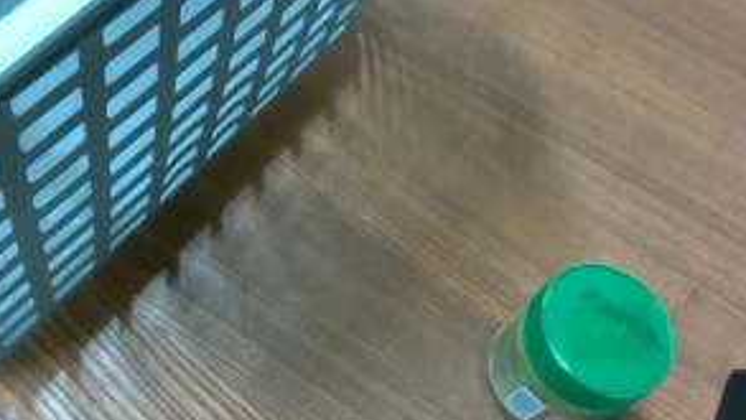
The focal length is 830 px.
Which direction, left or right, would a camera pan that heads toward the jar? Right
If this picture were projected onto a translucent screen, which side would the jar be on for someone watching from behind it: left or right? Left
